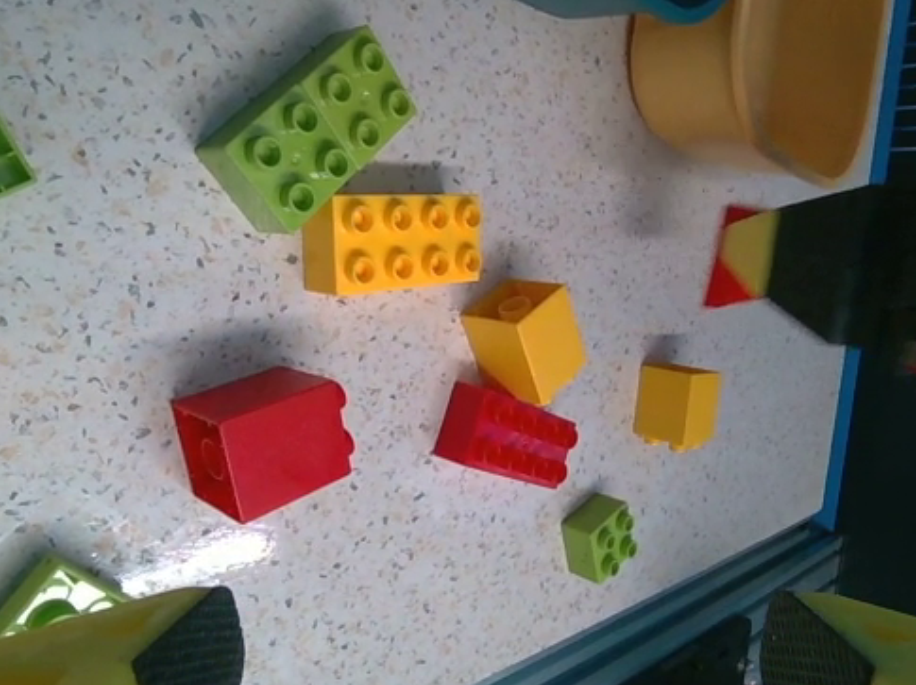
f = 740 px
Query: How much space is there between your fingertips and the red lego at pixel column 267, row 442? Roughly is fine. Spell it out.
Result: Five inches.
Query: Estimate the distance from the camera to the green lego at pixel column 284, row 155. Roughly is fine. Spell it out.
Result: Eight inches.
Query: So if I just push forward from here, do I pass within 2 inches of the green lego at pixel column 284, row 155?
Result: No.
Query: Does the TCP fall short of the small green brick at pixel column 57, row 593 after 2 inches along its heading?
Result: Yes.
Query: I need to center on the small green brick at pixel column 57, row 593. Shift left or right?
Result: Left.
